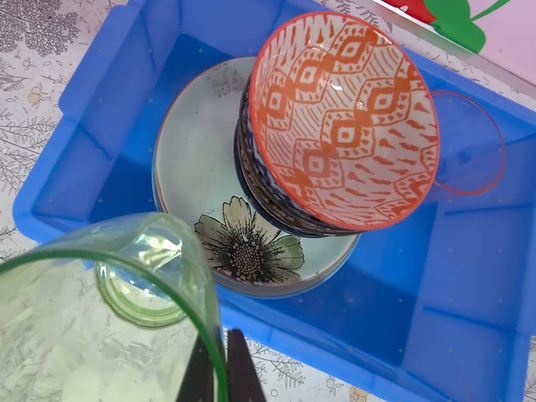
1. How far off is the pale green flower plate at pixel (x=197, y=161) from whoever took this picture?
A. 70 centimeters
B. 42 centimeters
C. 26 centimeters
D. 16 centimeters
C. 26 centimeters
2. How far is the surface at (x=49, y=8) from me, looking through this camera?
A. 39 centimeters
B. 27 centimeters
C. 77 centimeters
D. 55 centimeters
B. 27 centimeters
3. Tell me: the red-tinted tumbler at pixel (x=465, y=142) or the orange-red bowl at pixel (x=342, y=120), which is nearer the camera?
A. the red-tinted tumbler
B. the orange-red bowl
B. the orange-red bowl
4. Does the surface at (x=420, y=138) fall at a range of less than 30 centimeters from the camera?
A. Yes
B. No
A. Yes
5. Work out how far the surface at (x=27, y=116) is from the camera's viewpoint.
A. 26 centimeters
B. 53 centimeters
A. 26 centimeters
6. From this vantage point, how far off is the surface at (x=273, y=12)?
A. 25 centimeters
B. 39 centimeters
A. 25 centimeters
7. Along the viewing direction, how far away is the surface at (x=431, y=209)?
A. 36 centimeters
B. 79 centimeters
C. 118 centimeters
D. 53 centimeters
A. 36 centimeters
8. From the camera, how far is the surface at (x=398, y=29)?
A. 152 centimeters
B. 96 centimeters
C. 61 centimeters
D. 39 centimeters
D. 39 centimeters
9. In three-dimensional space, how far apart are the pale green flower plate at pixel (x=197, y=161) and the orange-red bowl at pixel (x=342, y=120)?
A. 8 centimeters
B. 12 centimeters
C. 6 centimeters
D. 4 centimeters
B. 12 centimeters
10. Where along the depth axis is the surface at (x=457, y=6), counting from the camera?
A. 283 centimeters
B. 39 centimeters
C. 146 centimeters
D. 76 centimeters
B. 39 centimeters
